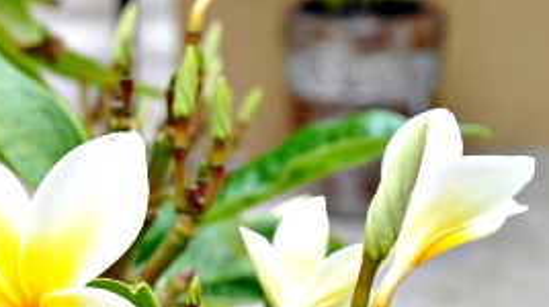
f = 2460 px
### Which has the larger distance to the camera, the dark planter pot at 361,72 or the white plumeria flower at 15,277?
The dark planter pot

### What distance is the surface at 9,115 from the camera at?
~31.6 in

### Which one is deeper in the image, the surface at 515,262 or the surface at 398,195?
The surface at 515,262

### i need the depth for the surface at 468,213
~21.4 in

